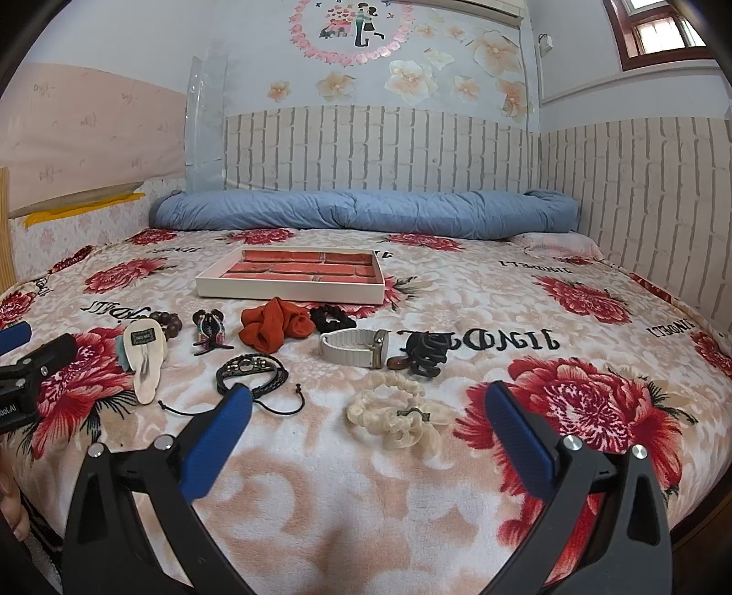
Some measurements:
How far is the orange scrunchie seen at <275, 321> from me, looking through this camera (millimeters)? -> 309 mm.
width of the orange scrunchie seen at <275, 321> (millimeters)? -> 50 mm.
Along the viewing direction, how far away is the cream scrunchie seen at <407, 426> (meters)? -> 0.190 m.
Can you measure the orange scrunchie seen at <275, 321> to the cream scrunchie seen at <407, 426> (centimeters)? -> 19.2 cm.
